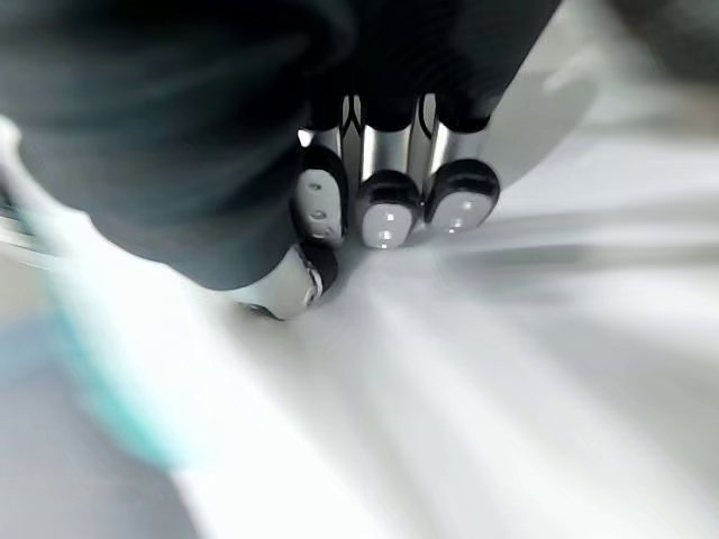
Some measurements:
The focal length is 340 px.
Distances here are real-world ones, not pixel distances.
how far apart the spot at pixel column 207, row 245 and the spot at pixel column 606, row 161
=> 16 centimetres.
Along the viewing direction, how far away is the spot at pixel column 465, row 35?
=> 6 centimetres.
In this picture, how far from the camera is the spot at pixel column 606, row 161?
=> 14 centimetres.
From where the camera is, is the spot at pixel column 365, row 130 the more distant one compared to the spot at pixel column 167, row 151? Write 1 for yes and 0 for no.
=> 1
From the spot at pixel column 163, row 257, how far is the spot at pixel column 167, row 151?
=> 3 centimetres.
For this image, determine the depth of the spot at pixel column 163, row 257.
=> 7 centimetres.
